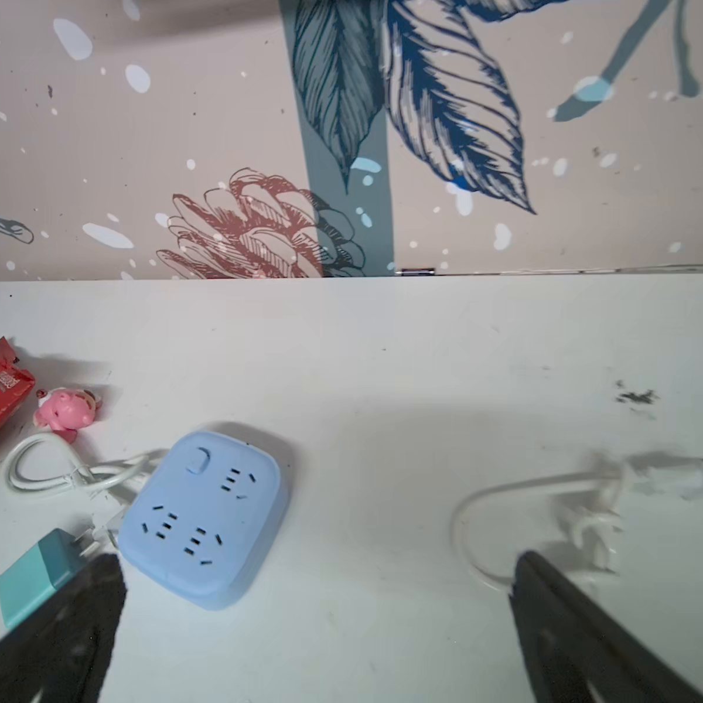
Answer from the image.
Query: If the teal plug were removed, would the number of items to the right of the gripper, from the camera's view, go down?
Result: no
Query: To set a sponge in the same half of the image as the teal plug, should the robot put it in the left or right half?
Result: left
